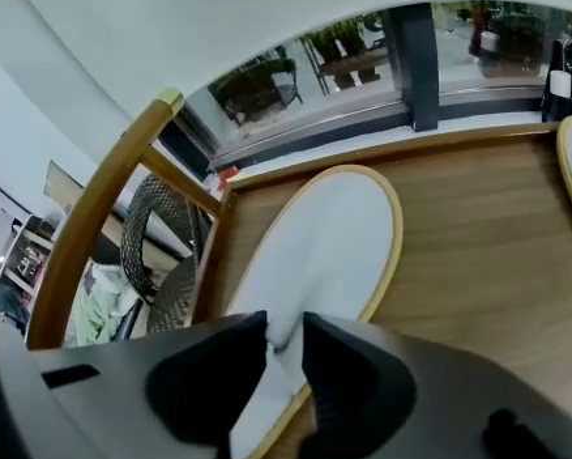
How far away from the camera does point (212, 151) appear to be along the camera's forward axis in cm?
92.7

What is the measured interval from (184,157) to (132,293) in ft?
1.99

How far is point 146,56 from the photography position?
363mm

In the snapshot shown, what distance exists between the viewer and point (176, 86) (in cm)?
44.8

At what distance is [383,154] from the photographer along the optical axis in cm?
16.7

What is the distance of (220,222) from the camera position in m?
0.22

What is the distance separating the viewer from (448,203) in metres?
0.13

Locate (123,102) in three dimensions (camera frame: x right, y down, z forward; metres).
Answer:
(-0.570, -0.434, 0.492)

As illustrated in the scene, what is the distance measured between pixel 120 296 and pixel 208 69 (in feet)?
2.67

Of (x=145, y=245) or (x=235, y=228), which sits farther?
(x=145, y=245)

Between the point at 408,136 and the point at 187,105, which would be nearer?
the point at 408,136

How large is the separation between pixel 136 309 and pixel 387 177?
908 mm

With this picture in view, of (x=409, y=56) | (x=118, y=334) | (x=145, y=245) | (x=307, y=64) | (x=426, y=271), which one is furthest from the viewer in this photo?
(x=145, y=245)

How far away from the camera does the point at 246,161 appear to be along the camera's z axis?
2.655 feet

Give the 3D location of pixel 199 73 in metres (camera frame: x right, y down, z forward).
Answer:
(-0.234, -0.413, 0.414)

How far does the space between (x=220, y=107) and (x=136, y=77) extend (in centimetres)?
61.6

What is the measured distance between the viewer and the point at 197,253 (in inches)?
13.37

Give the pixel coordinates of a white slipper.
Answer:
(323,243)
